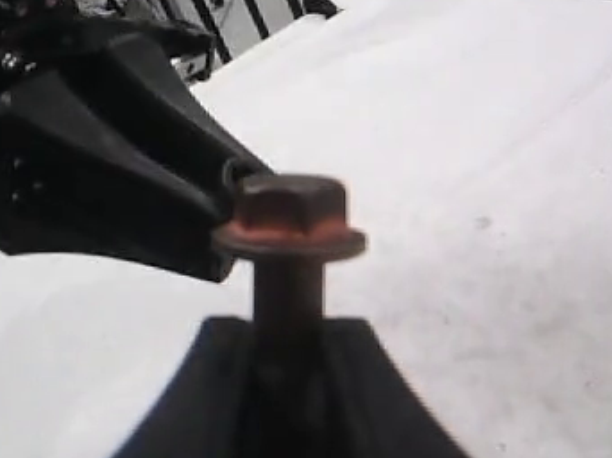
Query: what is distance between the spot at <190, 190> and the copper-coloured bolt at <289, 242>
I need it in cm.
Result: 14 centimeters
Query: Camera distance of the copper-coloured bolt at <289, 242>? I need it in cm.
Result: 11 centimeters
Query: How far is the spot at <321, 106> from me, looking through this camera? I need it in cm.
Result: 75 centimeters
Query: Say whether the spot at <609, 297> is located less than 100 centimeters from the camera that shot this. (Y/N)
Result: Y
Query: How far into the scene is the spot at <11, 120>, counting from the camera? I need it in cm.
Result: 24 centimeters
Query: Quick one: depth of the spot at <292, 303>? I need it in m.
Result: 0.11 meters
